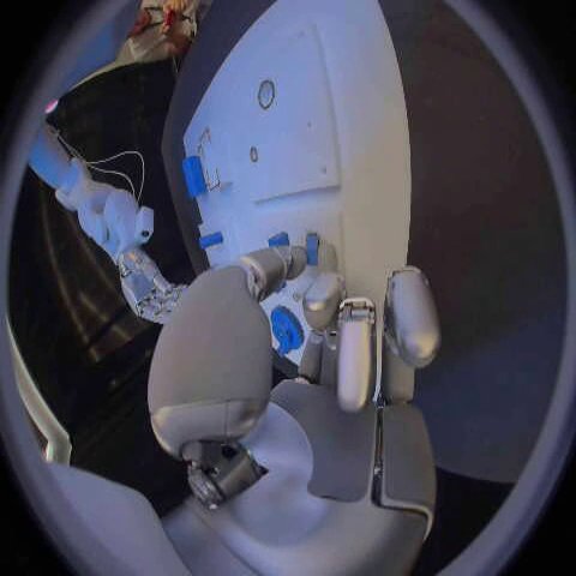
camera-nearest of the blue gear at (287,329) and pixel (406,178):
pixel (406,178)
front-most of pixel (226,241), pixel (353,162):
pixel (353,162)
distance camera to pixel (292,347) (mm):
231
